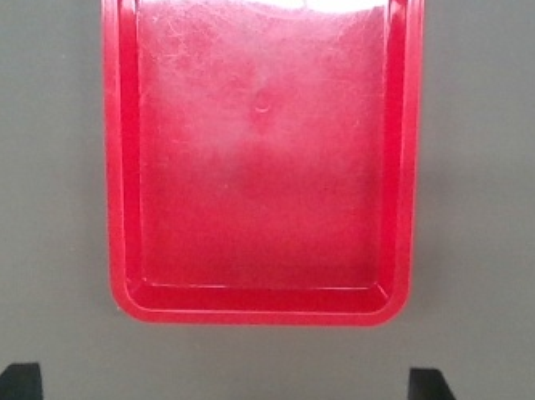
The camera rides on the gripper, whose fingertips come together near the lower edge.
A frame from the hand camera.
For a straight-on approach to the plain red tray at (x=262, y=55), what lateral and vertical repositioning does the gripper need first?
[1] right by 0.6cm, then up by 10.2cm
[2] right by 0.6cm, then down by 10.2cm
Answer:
1
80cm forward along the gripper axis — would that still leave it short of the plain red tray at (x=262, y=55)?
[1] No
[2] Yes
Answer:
1
